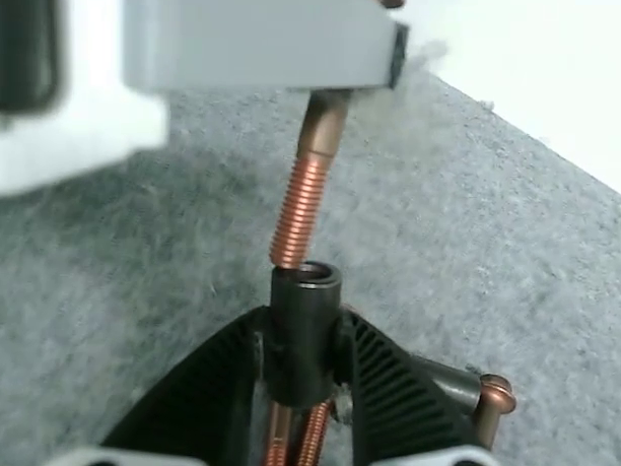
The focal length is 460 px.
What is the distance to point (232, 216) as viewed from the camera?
249mm

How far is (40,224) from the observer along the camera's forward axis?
0.215 meters

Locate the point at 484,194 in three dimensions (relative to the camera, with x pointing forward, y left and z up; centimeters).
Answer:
(33.0, -12.7, 2.8)

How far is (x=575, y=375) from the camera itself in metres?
0.230

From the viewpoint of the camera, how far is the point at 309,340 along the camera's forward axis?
4.66 inches

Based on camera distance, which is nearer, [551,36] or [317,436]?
[317,436]

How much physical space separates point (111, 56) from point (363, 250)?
8.20 inches

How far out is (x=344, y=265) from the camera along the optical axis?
9.59 inches

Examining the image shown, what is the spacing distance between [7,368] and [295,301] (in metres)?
0.121

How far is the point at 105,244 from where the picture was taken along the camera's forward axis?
0.709 ft

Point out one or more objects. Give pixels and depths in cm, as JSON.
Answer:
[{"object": "upright black sleeve", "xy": [305, 319], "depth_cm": 11.7}]

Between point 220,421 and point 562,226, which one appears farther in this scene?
point 562,226

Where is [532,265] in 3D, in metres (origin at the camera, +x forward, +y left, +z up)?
(0.284, -0.140, -0.020)

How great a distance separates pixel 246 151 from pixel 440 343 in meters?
0.165

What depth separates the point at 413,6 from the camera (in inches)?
18.13

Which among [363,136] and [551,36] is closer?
[363,136]

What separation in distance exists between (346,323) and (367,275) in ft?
0.404

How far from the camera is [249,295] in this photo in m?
0.215
